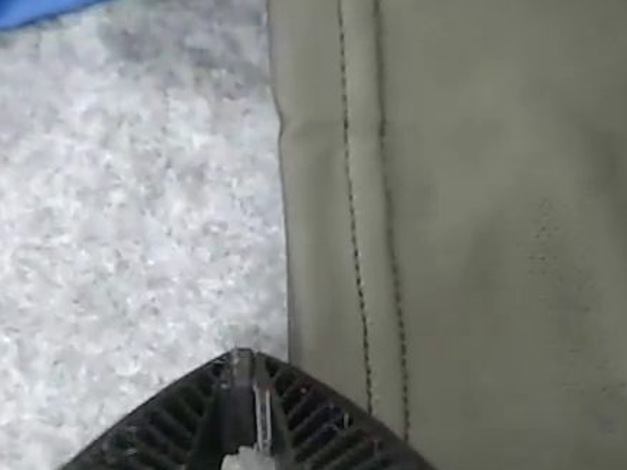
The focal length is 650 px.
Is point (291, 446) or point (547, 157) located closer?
point (291, 446)

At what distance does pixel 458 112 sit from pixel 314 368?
53 mm

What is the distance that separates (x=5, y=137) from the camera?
12.1 cm

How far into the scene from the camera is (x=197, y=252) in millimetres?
122

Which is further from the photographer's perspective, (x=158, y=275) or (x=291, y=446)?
(x=158, y=275)

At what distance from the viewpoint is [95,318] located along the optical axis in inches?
4.81

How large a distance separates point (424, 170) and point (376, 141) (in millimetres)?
10

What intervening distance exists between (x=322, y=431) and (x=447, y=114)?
6.1cm

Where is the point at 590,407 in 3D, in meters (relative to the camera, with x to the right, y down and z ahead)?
(0.050, 0.032, 0.121)

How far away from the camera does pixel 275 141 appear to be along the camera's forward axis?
0.400ft

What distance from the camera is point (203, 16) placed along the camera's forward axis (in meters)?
0.12

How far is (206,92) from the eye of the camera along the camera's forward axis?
121mm

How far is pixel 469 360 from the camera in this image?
0.12 metres

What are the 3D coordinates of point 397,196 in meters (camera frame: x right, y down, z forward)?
(0.015, -0.007, 0.120)

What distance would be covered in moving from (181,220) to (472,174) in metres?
0.05

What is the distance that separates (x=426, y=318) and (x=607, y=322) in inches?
1.28

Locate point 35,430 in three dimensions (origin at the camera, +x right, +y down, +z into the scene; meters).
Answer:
(-0.054, 0.038, 0.123)

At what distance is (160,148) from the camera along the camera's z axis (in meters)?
0.12

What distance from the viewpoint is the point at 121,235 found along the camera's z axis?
0.12 metres

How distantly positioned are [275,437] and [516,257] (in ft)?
0.18
